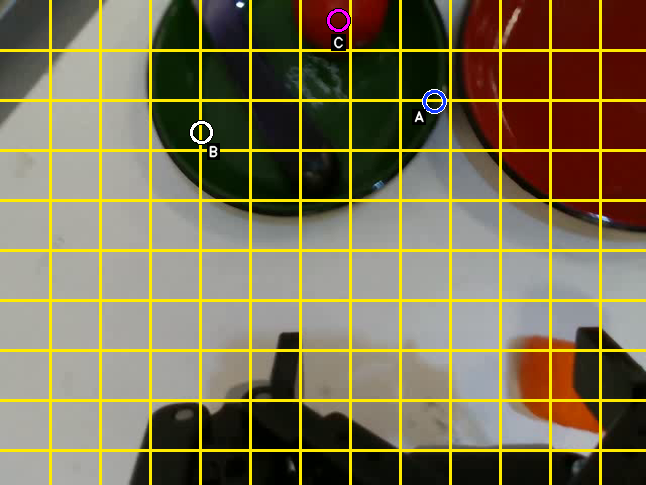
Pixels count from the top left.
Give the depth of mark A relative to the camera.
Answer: About 423 mm
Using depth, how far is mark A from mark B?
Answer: About 177 mm
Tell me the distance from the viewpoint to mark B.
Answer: About 470 mm
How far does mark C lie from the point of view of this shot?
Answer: About 426 mm
